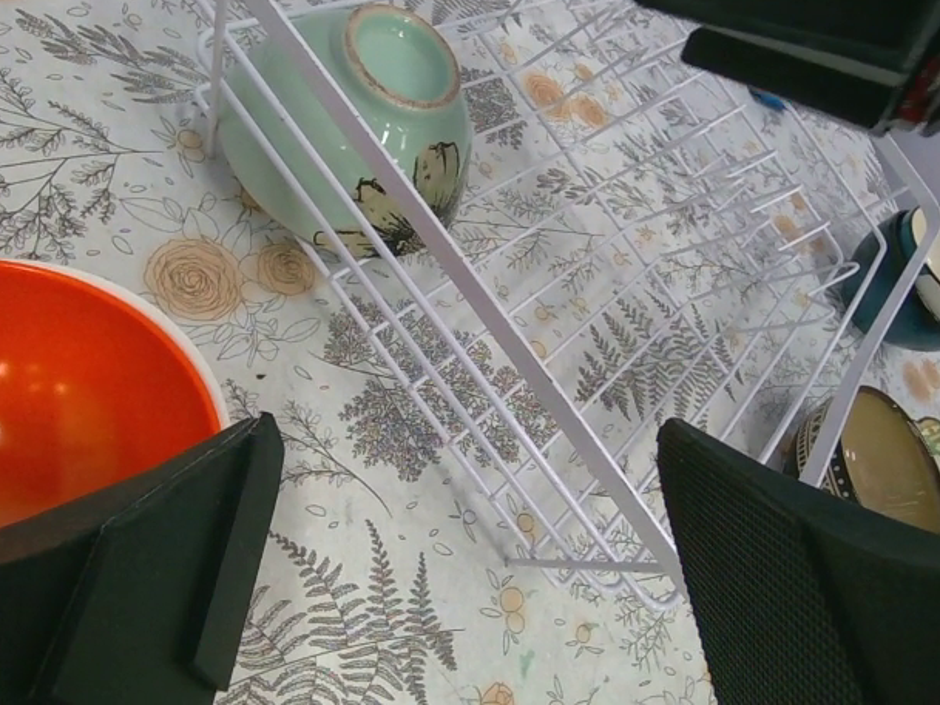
From the lens, the rack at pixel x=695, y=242 is about 49 cm away.
The gripper's remaining advance to be level with the pale green ceramic bowl at pixel x=382, y=50 is 18 cm.
The side of the gripper that the pale green ceramic bowl at pixel x=382, y=50 is on is the left.
The gripper's remaining advance to be level with the glossy orange round bowl at pixel x=19, y=387 is 4 cm.
